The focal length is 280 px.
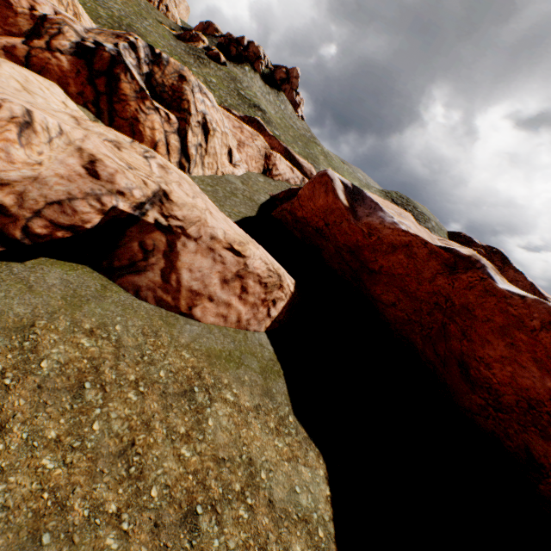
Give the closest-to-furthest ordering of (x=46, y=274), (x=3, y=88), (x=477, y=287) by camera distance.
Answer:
1. (x=46, y=274)
2. (x=3, y=88)
3. (x=477, y=287)

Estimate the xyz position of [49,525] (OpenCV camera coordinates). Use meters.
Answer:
(-4.41, 4.88, 5.38)

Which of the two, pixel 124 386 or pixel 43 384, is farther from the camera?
pixel 124 386

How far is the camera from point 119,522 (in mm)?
5906

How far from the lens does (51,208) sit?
884 centimetres

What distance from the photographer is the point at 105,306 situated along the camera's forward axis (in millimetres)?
9328

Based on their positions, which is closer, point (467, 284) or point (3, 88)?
point (3, 88)

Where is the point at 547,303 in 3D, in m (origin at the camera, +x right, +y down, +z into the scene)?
(11.04, 1.14, 11.20)

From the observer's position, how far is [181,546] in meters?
6.12

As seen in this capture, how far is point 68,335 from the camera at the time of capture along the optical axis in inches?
316

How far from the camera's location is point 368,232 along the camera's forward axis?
17016 mm

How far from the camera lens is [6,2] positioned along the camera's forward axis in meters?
15.0

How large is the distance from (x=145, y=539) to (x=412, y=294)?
15686mm

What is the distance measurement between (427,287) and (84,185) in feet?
54.2

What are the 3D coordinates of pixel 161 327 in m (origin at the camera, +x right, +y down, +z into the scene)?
(-4.14, 1.89, 9.99)

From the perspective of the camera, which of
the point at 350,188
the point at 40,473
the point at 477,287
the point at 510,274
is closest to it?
the point at 40,473

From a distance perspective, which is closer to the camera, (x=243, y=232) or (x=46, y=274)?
(x=46, y=274)

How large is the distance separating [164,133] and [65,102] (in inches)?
222

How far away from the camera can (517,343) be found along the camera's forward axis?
12.0 metres

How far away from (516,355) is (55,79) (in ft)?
89.3

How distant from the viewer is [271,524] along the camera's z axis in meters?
7.26

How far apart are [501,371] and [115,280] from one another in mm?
17036

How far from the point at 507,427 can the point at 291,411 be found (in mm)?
11389
